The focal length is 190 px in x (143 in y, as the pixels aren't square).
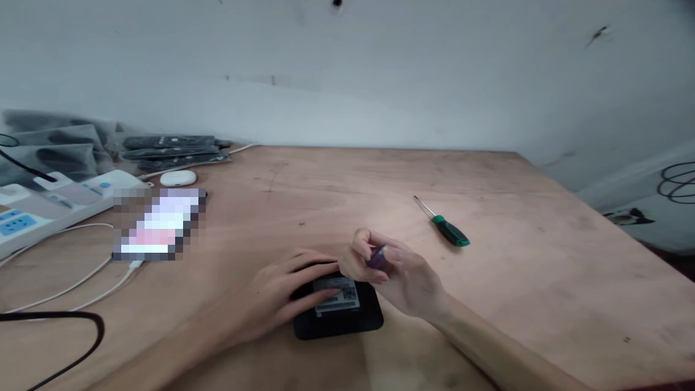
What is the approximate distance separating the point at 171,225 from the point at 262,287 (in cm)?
24.7

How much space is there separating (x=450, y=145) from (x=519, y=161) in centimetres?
21.1

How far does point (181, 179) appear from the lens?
1.179ft

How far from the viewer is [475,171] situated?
541 mm

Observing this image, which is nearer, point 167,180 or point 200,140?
point 167,180

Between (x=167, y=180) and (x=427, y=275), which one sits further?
(x=167, y=180)

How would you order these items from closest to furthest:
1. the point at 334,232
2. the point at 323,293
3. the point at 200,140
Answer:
the point at 323,293, the point at 334,232, the point at 200,140

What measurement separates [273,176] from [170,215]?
0.21m

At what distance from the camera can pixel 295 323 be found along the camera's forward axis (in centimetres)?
21.1

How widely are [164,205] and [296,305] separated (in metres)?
0.30

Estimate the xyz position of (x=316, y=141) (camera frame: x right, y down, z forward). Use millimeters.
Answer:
(-82, -181, 503)

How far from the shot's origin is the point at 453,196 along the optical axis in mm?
450

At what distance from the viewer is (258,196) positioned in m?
0.37

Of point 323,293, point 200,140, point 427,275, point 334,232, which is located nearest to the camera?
point 427,275

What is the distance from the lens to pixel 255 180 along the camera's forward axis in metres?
0.40

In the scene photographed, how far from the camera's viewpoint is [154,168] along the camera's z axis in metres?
0.37

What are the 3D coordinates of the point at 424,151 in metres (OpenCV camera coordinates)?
(0.216, -0.162, 0.582)

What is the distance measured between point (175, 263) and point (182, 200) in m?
0.15

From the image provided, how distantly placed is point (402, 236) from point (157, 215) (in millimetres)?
421

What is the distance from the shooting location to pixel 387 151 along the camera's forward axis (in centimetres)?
55.3

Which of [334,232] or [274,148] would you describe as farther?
[274,148]

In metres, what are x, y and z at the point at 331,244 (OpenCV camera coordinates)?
(-0.028, 0.109, 0.313)

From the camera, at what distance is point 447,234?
352 millimetres
